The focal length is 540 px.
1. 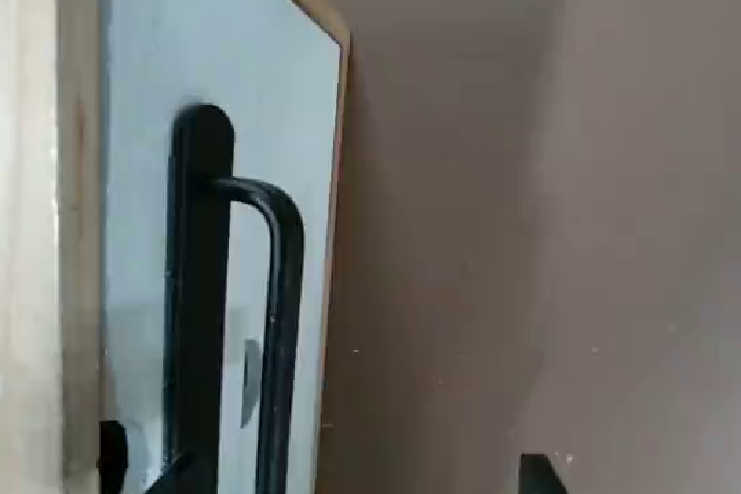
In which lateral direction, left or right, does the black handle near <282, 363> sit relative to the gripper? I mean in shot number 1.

left

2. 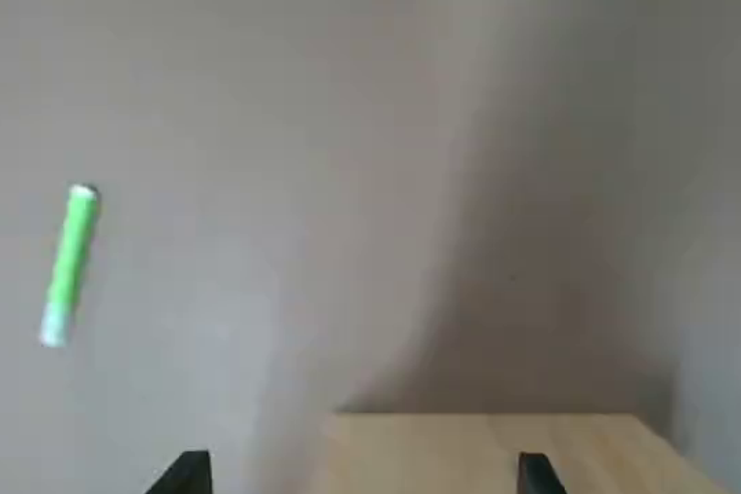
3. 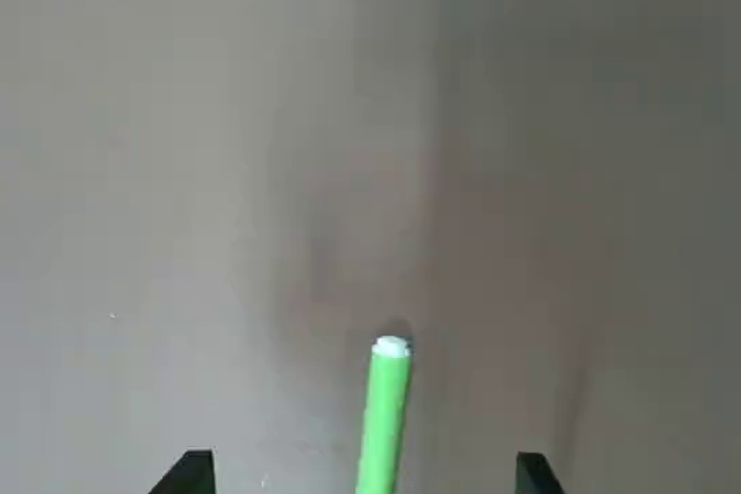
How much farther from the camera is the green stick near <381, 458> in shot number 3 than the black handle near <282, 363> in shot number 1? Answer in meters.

0.042 m

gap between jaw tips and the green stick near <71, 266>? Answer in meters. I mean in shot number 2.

0.359 m

